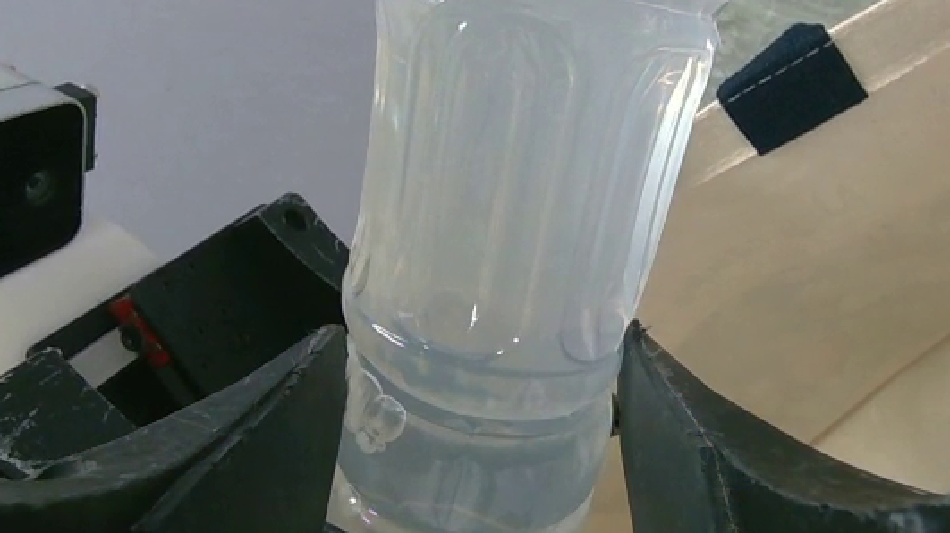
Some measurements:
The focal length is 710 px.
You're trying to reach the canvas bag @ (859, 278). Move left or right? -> right
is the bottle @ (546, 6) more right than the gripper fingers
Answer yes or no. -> yes
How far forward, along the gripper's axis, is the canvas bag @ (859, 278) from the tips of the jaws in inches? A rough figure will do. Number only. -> 4
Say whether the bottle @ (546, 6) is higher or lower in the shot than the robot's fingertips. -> higher
